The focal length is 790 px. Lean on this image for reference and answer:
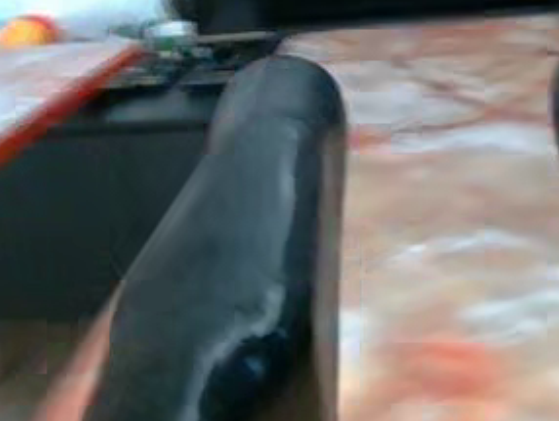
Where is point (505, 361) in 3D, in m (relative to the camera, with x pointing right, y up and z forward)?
(0.092, -0.061, 0.321)

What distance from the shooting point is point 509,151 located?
53.9 centimetres

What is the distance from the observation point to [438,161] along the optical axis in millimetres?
536

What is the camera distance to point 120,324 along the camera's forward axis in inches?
2.88

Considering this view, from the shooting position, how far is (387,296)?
37.8 centimetres

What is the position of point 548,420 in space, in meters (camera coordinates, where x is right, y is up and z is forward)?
(0.097, -0.075, 0.285)

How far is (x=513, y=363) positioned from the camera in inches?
12.55

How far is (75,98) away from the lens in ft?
2.625

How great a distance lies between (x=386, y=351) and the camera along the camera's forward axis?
0.338 m

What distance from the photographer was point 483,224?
17.33 inches

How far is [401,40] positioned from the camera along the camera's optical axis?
894mm
